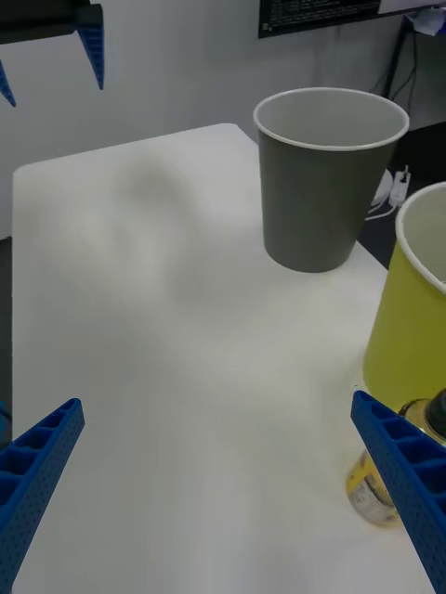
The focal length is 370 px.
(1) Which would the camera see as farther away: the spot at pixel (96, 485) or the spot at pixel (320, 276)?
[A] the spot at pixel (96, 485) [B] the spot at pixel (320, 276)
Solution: [B]
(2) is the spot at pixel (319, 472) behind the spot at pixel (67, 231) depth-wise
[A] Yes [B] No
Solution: [B]
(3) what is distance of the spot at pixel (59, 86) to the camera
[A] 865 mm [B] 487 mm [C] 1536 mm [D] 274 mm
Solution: [C]
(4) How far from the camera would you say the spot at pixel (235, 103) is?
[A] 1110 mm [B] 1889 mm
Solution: [B]
